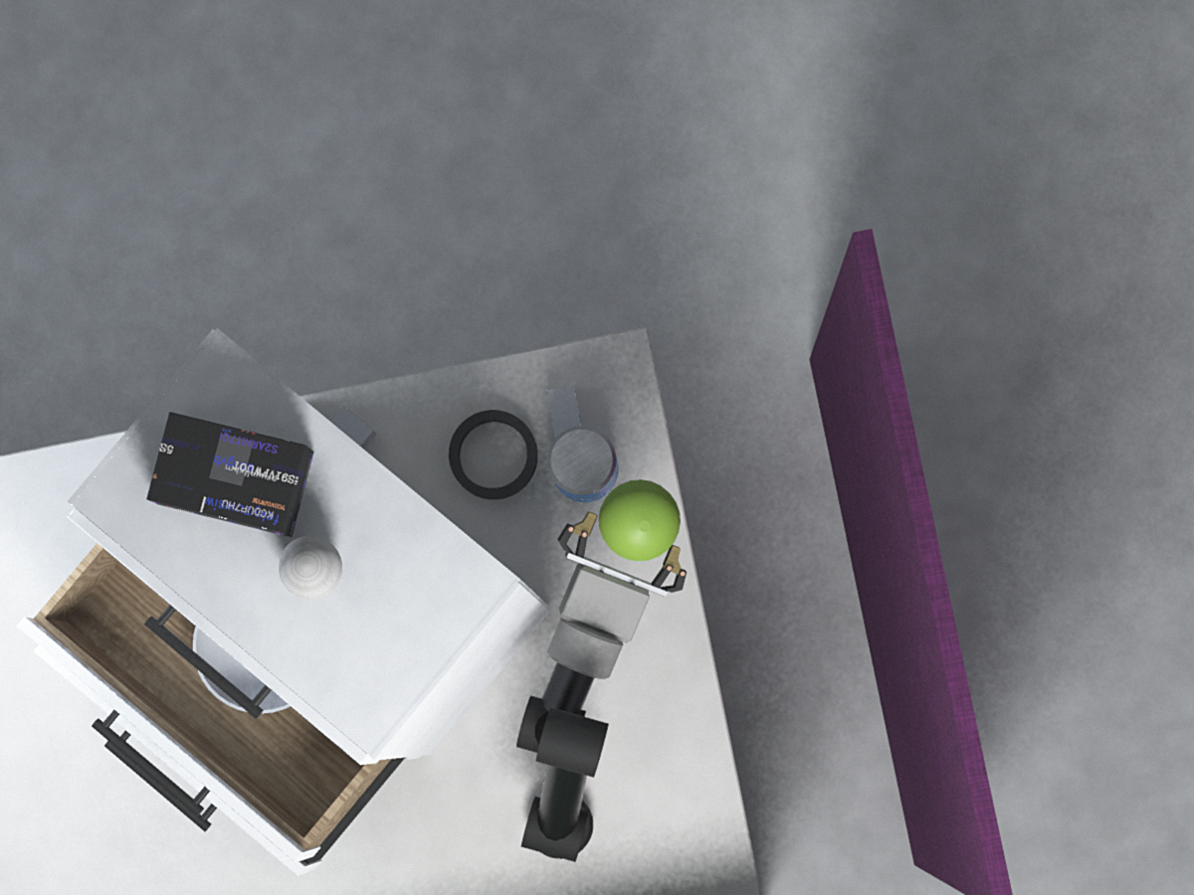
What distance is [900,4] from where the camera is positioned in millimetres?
3744

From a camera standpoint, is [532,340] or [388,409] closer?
[388,409]

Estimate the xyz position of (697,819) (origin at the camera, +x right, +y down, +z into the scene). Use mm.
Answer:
(111, 408, 2985)

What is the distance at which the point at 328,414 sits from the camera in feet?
9.988

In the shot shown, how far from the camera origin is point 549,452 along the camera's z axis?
115.10 inches

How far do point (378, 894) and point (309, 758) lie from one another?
0.327m

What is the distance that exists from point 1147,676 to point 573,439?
1.091m

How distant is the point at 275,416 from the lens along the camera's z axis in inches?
97.52

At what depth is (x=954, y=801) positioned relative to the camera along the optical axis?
2.875 meters

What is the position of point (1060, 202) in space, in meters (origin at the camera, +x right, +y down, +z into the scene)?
(0.630, -0.333, 3.709)

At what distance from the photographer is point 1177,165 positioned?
3709 mm

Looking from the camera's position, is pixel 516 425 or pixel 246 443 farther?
pixel 516 425

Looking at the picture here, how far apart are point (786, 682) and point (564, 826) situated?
904 mm

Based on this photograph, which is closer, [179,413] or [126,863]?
[179,413]

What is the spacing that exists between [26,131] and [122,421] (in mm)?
427

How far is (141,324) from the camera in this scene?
373.0cm

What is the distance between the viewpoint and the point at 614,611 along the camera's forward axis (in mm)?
2777

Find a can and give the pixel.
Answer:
[583, 463]
